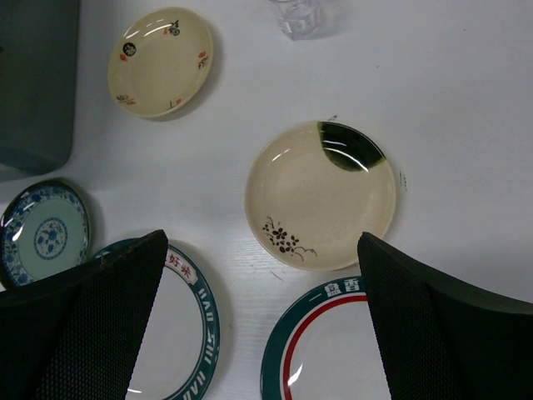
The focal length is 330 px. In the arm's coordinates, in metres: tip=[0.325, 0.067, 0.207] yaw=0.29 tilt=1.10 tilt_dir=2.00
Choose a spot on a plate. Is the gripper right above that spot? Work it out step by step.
Plate: at (321, 187)
Going straight down, the gripper lands at: (320, 255)
Error right in the picture ≈ 0.002 m
Error up in the picture ≈ 0.069 m
Picture right, in the arm's axes = (cos(yaw), sin(yaw)) = (cos(0.29), sin(0.29)) = (0.958, 0.286)
Picture up, in the arm's axes = (-sin(yaw), cos(yaw)) = (-0.286, 0.958)
Move = error right × picture right + error up × picture up = 0.002 × (0.958, 0.286) + 0.069 × (-0.286, 0.958) = (-0.018, 0.067) m
Goal = tip + move = (0.325, 0.067) + (-0.018, 0.067) = (0.307, 0.134) m
Distance to move = √((-0.018)² + 0.067²) = 0.069 m
Lined up (within 0.02 m)? 0.069 ≥ 0.02, so no
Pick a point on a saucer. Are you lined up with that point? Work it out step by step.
Saucer: at (321, 354)
Going straight down, the gripper lands at: (320, 255)
Error right in the picture ≈ -0.003 m
Error up in the picture ≈ -0.093 m
Picture right, in the arm's axes = (cos(yaw), sin(yaw)) = (cos(0.29), sin(0.29)) = (0.958, 0.286)
Picture up, in the arm's axes = (-sin(yaw), cos(yaw)) = (-0.286, 0.958)
Move = error right × picture right + error up × picture up = -0.003 × (0.958, 0.286) + (-0.093) × (-0.286, 0.958) = (0.024, -0.090) m
Goal = tip + move = (0.325, 0.067) + (0.024, -0.090) = (0.349, -0.023) m
Distance to move = √(0.024² + (-0.090)²) = 0.093 m
Lined up (within 0.02 m)? 0.093 ≥ 0.02, so no
